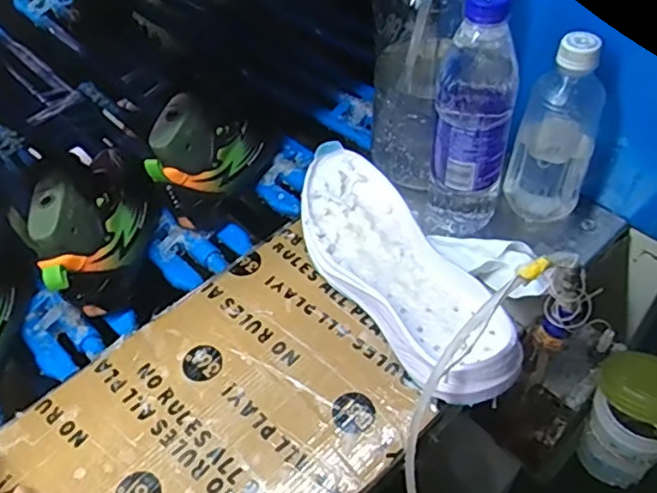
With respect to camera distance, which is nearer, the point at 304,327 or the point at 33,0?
the point at 304,327

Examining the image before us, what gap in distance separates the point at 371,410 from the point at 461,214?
22.5 cm

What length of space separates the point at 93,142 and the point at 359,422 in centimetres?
56.4

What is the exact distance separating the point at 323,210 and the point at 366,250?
5.8cm

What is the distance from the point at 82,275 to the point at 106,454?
0.530ft

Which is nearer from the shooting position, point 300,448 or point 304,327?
point 300,448

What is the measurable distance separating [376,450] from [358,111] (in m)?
0.468

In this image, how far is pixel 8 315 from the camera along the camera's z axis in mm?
574

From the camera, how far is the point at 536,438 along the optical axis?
2.020ft

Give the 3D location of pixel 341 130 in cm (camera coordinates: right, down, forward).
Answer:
(1.7, -15.0, 78.0)

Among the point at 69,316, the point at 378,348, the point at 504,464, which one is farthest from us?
the point at 504,464

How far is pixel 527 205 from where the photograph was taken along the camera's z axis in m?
0.594

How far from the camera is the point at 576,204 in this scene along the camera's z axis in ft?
1.942

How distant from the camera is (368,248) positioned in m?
0.559

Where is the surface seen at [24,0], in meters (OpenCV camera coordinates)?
(-0.543, -0.439, 1.081)

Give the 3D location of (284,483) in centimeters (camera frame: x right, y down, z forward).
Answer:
(-3.2, 17.4, 44.3)

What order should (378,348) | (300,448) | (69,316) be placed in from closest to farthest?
(300,448), (378,348), (69,316)

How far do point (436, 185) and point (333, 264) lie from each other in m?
0.150

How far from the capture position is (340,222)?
1.882 feet

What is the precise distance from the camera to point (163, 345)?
526mm

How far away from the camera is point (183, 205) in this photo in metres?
0.622

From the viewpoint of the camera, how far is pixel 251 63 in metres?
0.900

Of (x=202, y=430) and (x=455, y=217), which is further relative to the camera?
(x=455, y=217)
